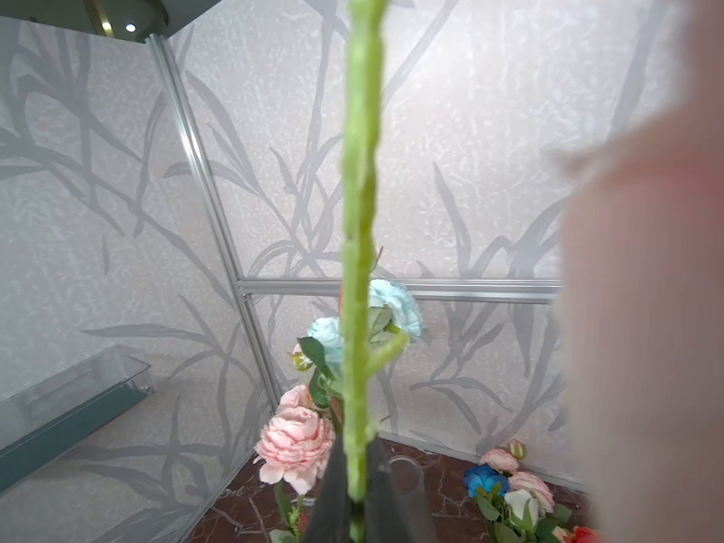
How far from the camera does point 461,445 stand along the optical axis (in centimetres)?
70.6

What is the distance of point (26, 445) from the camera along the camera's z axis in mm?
448

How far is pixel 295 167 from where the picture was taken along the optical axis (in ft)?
2.122

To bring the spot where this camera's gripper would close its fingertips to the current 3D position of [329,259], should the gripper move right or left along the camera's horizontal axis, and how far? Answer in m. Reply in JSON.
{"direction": "left", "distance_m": 0.072}

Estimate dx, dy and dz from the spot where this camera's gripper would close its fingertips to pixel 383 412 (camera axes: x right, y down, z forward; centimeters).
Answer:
(5.6, 29.0, 69.5)

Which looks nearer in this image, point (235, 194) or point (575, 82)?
point (575, 82)

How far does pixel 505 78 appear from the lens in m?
0.442

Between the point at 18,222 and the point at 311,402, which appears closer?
the point at 311,402

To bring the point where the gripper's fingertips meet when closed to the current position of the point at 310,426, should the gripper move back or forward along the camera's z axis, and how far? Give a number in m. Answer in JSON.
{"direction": "forward", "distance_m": 0.195}

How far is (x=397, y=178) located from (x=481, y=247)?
0.615 feet

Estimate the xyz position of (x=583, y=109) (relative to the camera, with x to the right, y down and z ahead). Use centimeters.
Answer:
(29.5, -20.3, 41.9)

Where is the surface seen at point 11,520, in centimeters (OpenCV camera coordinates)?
(-57.1, 37.8, 47.4)

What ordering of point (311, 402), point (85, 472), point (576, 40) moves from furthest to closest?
point (85, 472) → point (576, 40) → point (311, 402)

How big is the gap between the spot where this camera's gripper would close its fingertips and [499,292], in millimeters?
491

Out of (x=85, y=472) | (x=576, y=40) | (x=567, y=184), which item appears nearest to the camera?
(x=576, y=40)

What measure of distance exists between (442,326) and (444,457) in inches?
11.54

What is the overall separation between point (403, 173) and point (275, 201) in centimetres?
31.4

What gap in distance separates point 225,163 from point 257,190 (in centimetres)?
10.6

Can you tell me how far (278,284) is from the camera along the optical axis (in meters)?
0.781

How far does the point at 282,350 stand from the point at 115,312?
0.411 meters

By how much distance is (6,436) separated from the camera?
0.468 meters

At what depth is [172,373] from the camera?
70.1cm

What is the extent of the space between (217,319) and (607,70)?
2.894 ft

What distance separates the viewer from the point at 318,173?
2.060 feet

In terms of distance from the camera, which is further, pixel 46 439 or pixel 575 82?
pixel 46 439

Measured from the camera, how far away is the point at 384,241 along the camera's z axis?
620mm

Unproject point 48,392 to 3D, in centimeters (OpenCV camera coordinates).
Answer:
(-54.7, 19.8, 51.3)
